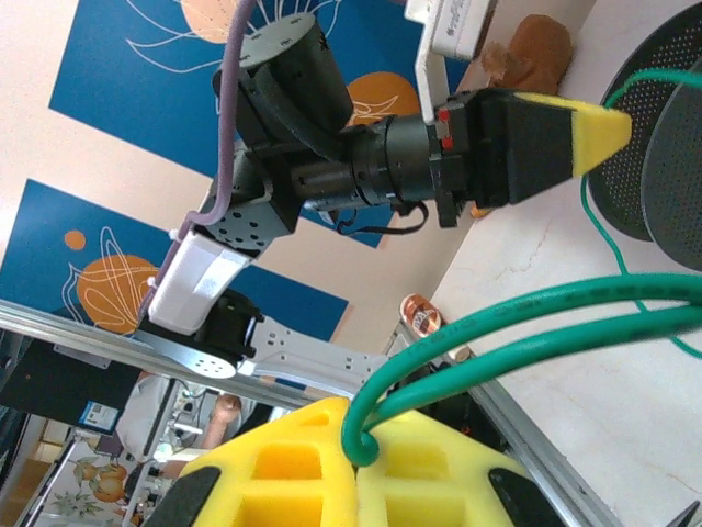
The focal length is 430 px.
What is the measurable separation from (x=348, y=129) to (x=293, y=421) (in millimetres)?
234

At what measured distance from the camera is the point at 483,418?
1.947 feet

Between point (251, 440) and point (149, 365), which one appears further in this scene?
point (149, 365)

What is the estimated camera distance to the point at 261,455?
0.229 ft

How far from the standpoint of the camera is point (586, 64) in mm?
686

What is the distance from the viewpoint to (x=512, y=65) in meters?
0.677

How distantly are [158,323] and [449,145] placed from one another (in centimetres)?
35.1

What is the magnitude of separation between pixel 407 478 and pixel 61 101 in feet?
2.744

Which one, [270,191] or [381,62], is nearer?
[270,191]

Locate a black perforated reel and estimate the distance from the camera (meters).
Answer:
[658, 165], 0.291 meters

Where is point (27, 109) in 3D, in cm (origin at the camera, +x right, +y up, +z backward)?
(-51.5, 24.8, -68.5)

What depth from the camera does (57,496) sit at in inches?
164.19

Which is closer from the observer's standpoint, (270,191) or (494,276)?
(270,191)

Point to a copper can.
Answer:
(422, 313)

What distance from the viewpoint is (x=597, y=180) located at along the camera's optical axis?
36.0 cm

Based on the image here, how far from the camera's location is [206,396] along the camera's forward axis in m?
1.030

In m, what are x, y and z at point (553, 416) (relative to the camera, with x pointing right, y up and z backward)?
(0.239, -0.178, -0.499)

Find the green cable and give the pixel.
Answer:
[570,294]

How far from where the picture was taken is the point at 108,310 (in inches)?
31.84

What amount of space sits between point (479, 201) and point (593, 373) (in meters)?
0.328
